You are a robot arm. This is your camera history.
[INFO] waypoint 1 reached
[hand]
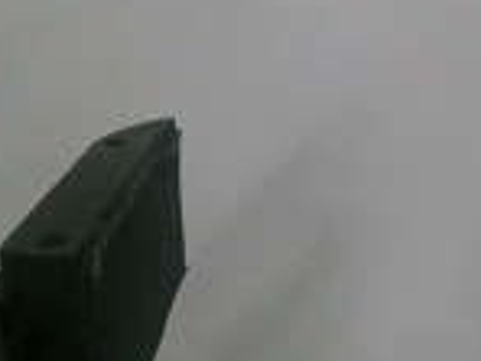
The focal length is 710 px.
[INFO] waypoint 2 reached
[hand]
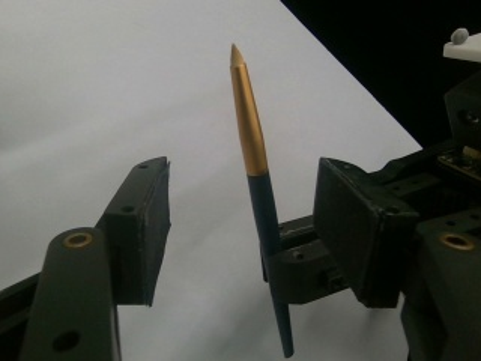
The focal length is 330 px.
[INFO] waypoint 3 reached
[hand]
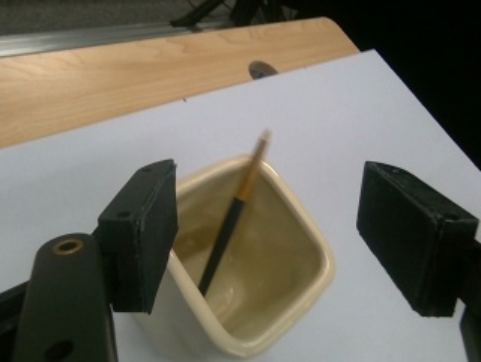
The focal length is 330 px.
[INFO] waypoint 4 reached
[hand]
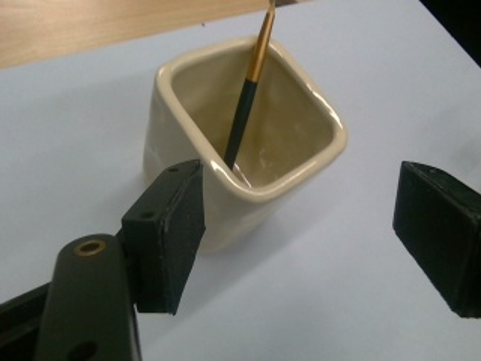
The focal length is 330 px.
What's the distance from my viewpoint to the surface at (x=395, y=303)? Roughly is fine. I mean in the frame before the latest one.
Around 32 centimeters.
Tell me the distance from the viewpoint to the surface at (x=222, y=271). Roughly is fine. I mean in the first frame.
Around 16 centimeters.
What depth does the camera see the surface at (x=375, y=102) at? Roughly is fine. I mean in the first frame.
Around 19 centimeters.
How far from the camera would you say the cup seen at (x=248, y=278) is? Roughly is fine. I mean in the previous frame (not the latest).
Around 24 centimeters.
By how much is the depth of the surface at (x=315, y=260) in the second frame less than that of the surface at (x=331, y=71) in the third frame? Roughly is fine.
35 centimeters.
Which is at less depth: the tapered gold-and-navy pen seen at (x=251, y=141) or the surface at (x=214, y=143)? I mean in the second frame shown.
The tapered gold-and-navy pen seen at (x=251, y=141).
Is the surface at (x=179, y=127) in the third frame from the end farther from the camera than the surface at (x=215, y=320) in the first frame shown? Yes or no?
Yes.
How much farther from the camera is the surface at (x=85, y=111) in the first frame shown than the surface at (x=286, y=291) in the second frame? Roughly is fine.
5 centimeters.
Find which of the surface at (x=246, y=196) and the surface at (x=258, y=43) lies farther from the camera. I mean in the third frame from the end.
The surface at (x=258, y=43).
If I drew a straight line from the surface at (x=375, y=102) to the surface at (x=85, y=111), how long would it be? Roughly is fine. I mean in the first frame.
Around 7 centimeters.
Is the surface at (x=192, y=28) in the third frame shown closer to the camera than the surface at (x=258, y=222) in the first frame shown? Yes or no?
No.
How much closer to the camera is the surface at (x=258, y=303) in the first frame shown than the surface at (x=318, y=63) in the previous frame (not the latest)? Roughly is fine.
34 centimeters.
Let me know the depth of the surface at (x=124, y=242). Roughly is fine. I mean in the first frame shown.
Around 8 centimeters.
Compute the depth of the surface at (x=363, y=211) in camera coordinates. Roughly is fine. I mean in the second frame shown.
Around 8 centimeters.
